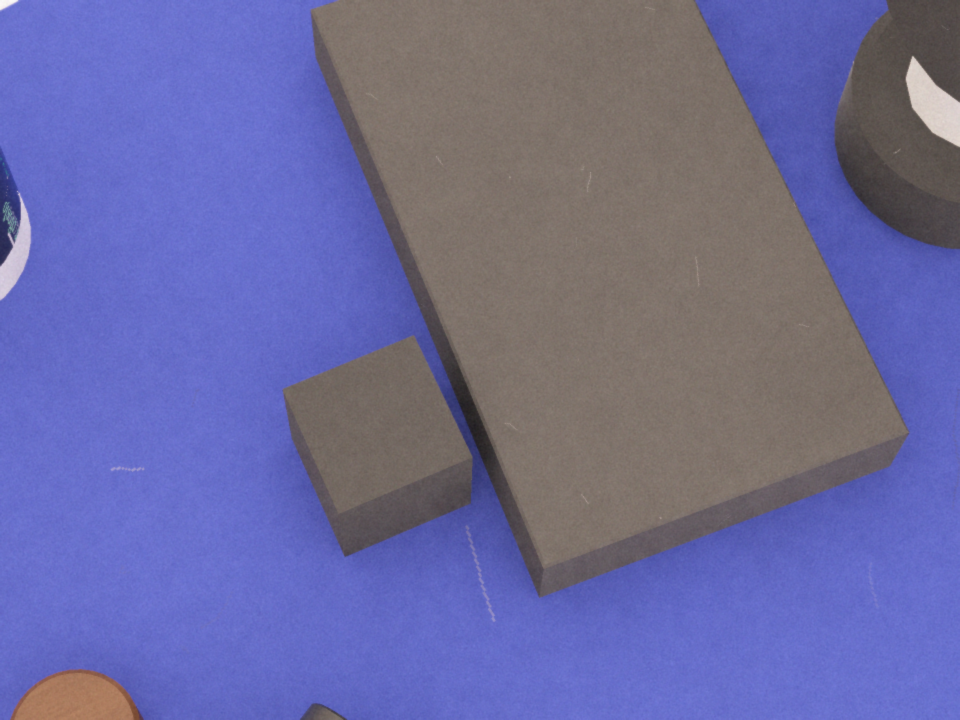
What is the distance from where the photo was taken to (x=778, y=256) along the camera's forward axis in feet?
1.850

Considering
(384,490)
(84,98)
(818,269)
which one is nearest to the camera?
(384,490)

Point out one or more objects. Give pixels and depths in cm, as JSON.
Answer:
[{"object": "box", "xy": [605, 269], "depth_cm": 56.2}]

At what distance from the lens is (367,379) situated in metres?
0.539

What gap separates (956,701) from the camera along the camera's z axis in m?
0.547

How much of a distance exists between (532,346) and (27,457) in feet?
0.456

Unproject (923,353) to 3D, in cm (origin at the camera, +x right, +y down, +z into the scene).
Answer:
(12.2, -0.2, 58.4)

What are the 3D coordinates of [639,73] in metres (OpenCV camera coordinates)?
(0.044, -0.079, 0.584)

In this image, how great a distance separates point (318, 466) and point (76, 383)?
8.6 centimetres

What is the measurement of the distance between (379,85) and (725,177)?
0.320 feet

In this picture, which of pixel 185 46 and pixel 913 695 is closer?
pixel 913 695

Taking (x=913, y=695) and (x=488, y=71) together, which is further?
(x=488, y=71)

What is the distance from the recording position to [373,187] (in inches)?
23.29

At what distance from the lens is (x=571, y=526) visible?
1.753ft

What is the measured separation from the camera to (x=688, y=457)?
54.2cm

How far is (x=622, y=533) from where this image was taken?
53.4 centimetres

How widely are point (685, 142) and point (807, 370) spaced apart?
0.239 ft

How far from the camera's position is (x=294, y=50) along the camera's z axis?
0.617 metres
